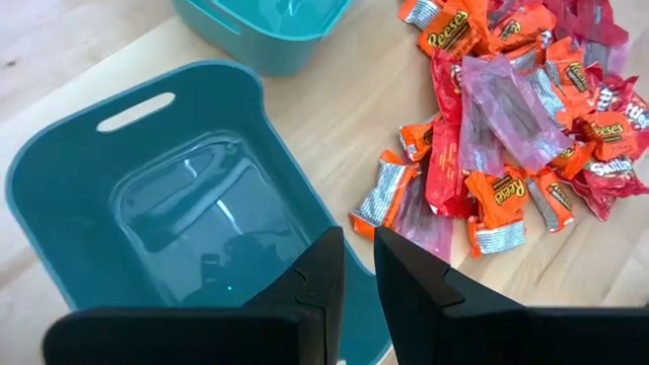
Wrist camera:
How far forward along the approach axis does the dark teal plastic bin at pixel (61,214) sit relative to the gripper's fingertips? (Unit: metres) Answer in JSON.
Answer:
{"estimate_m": 0.073}
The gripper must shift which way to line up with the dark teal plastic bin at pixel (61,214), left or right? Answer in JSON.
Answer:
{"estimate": "left"}
